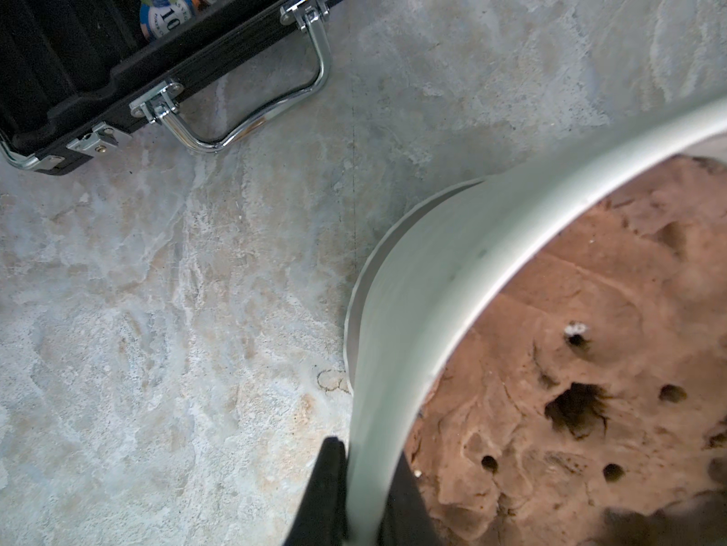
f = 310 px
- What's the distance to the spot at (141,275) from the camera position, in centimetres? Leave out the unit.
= 22.9
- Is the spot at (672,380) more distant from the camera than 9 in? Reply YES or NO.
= NO
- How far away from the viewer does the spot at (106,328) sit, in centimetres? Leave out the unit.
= 23.5
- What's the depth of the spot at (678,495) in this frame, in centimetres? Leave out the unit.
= 11.6
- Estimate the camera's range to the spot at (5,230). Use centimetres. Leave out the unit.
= 22.5
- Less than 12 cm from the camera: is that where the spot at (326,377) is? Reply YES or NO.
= NO
